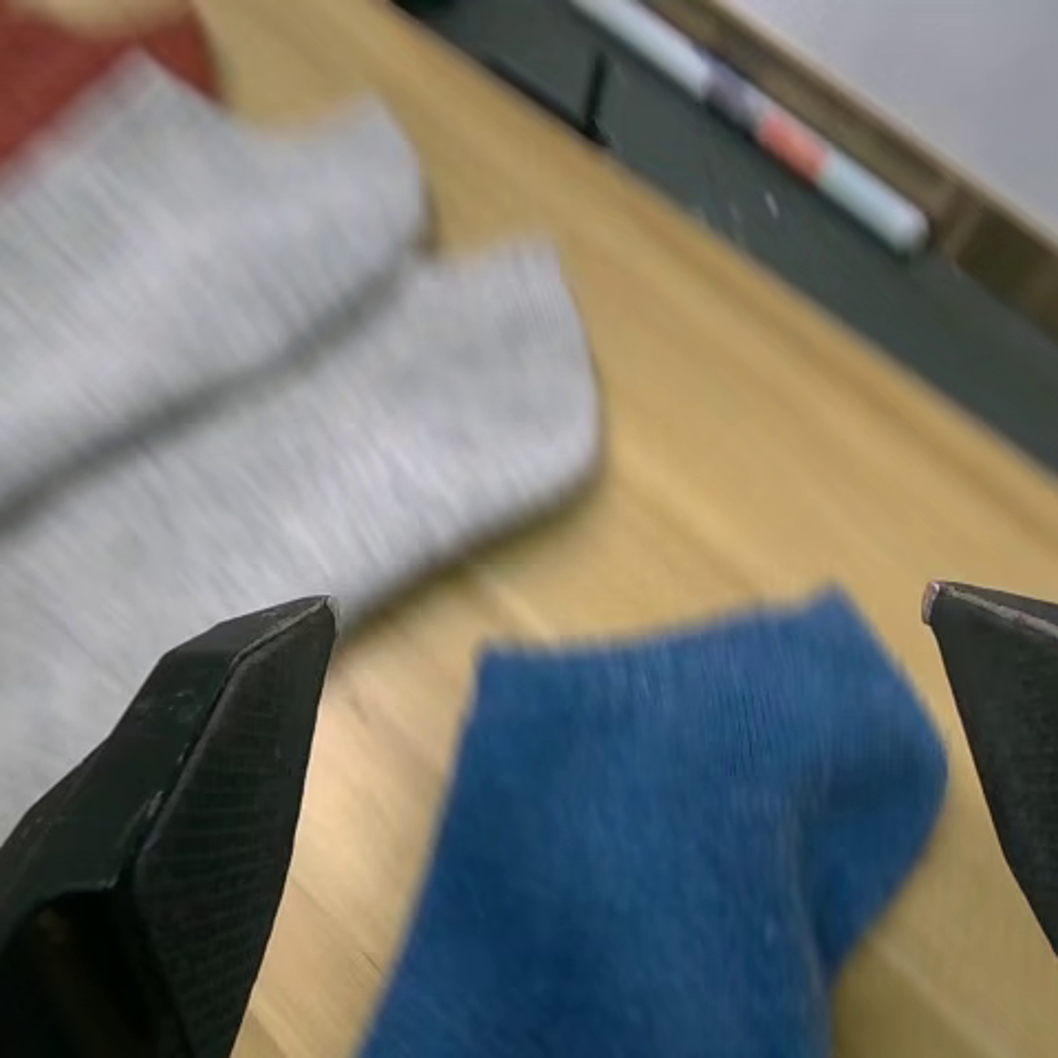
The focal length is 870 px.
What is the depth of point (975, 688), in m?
0.094
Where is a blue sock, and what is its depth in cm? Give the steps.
Position in the image: (673, 838)
Endpoints: (441, 824), (933, 824)
Apparent span = 933 - 441 = 492 px
True span ≈ 8.9 cm
Depth = focal length * true span / apparent span = 870 * 8.9 / 492 = 15.7 cm
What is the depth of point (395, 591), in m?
0.179
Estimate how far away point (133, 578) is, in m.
0.172
